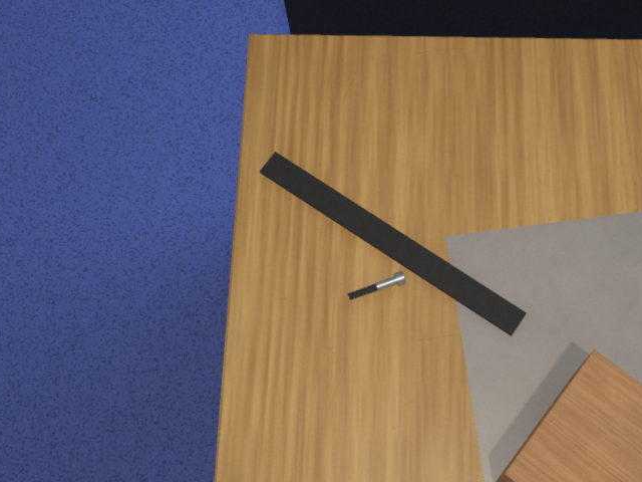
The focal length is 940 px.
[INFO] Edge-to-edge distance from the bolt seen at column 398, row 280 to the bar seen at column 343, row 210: 0.2 inches
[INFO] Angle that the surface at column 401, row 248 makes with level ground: 0 degrees
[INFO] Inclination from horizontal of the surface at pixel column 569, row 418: 0 degrees
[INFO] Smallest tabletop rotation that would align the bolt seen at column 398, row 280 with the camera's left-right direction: 19 degrees
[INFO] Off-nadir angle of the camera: 20 degrees
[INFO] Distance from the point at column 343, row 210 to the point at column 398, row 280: 2.6 inches
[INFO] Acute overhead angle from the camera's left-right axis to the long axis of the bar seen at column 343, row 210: 36 degrees
